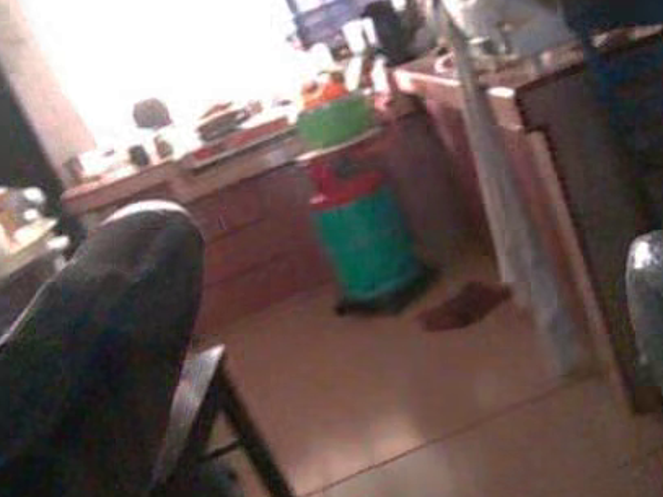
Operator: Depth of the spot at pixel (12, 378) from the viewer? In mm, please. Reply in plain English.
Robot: About 65 millimeters.
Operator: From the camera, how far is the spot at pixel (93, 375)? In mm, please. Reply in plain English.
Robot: It's roughly 69 millimeters from the lens.
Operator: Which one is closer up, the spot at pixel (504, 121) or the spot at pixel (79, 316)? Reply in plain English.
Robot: The spot at pixel (79, 316) is closer.
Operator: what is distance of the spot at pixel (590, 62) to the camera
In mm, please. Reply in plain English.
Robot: Estimated at 984 millimeters.
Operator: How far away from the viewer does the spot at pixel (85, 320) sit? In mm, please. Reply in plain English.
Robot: The depth is 72 millimeters.
